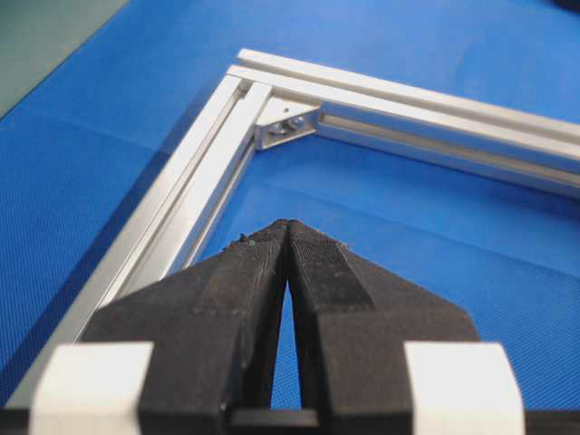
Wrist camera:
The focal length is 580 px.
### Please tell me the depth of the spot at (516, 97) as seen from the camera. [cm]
About 36.2 centimetres

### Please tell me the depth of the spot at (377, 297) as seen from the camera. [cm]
About 8.5 centimetres

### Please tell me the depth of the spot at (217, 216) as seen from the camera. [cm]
About 27.6 centimetres

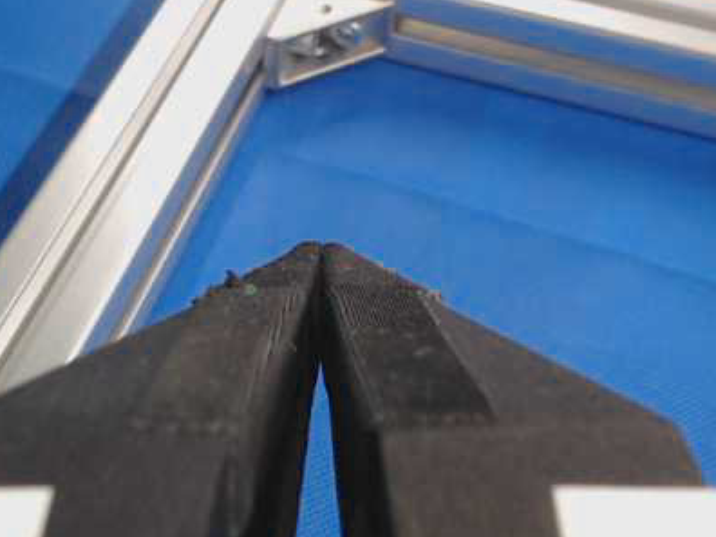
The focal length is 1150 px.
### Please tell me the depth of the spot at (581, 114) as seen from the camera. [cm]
About 32.1 centimetres

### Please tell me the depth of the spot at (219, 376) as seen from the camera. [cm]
About 9.3 centimetres

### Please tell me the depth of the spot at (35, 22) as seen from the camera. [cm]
About 32.7 centimetres

